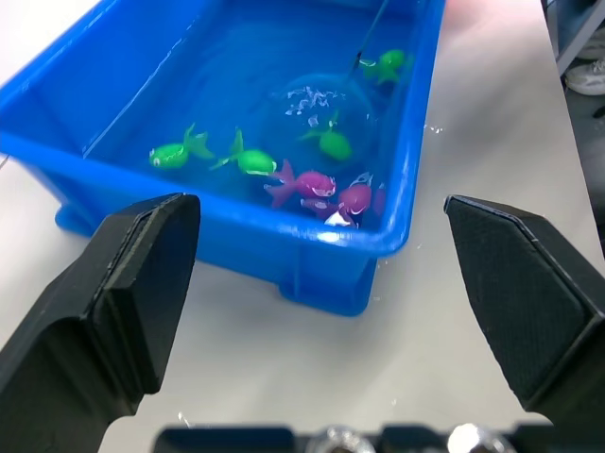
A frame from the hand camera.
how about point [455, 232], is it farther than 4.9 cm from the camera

Yes

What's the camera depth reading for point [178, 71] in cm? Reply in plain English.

Point [178, 71] is at a depth of 26.3 cm.

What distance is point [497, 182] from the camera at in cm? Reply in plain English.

From where the picture was taken, point [497, 182] is about 23.4 cm away.

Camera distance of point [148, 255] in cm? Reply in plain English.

The range from the camera to point [148, 255] is 6.3 cm.

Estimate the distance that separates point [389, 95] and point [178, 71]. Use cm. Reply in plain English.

Point [178, 71] lies at a distance from point [389, 95] of about 15.0 cm.

